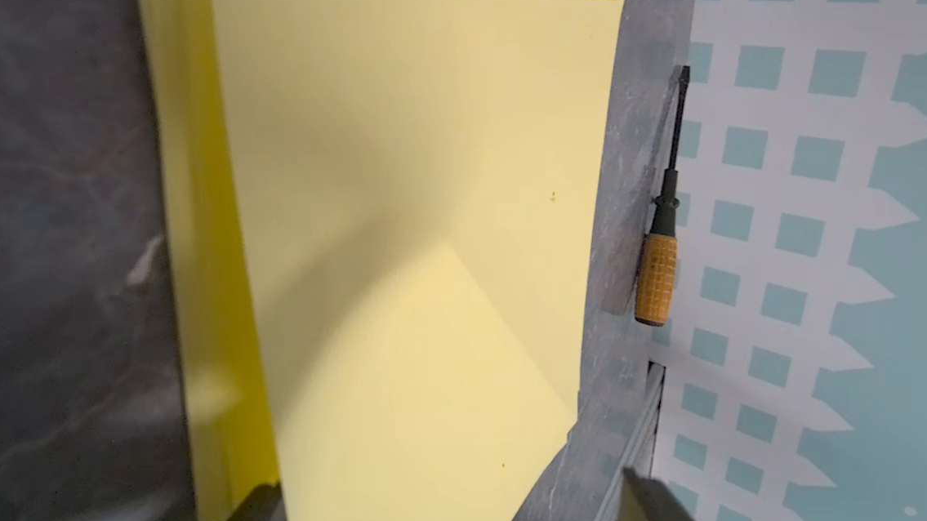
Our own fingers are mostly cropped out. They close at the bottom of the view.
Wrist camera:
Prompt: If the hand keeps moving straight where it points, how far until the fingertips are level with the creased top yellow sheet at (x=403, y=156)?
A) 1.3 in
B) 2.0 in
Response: B)

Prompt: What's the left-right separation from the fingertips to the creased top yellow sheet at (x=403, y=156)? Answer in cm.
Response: 1.0 cm to the left

